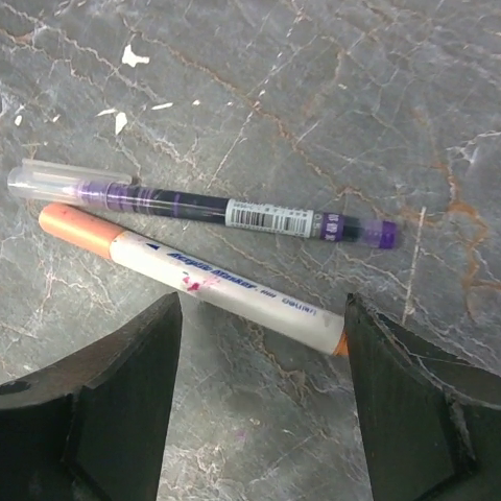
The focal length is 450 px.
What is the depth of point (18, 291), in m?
0.175
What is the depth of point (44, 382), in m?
0.077
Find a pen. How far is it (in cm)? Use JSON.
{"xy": [305, 323], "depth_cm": 15.2}
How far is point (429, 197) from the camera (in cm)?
15.7
